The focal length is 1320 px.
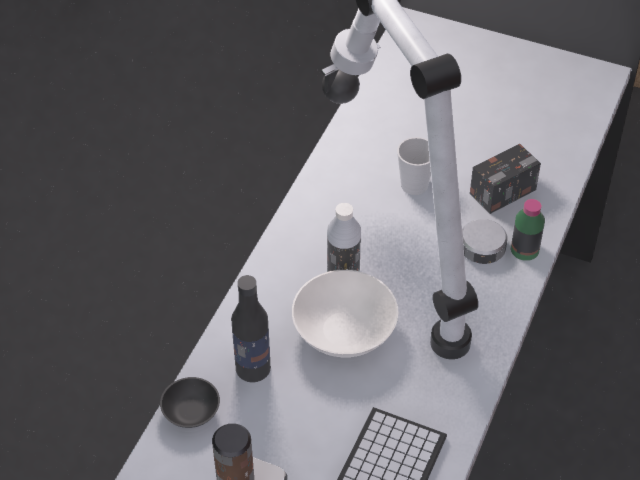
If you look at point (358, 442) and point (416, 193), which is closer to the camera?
point (358, 442)

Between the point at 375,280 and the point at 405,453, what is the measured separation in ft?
1.084

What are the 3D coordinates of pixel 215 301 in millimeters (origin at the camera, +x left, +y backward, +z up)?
(248, -3129, -146)

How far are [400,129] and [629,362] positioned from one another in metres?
0.837

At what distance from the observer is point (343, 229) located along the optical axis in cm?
225.8

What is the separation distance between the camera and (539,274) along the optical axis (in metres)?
2.373

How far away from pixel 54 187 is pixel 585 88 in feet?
4.620

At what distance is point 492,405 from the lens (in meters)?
2.191

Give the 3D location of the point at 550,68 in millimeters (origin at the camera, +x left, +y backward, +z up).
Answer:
(-477, -2732, 355)

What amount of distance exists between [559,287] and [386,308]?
0.981 metres

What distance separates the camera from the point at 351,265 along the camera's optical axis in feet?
7.612

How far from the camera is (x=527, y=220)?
2326mm

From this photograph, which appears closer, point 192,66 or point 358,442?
point 358,442

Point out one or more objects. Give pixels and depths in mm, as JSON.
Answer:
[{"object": "bowl", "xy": [190, 402], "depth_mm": 2192}]

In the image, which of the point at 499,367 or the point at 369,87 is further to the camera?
the point at 369,87

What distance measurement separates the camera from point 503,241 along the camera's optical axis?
2378 millimetres

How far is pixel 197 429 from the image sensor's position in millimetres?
2162

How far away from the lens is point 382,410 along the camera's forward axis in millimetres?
2170
